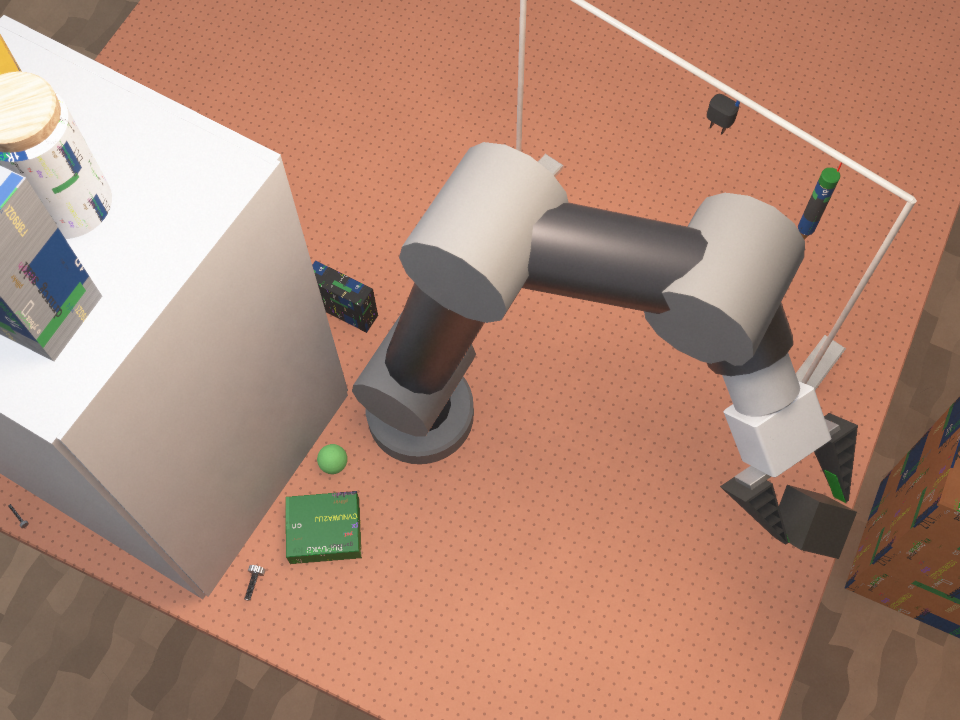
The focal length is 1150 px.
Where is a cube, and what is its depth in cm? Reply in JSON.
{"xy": [815, 521], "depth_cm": 102.0}
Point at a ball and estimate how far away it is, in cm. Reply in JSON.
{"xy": [332, 459], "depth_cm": 132.5}
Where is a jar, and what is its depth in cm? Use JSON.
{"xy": [51, 154], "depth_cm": 83.1}
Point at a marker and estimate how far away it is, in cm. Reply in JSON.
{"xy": [818, 201], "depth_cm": 107.2}
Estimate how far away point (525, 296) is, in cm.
145.0
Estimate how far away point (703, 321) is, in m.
0.914
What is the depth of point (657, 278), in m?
0.905
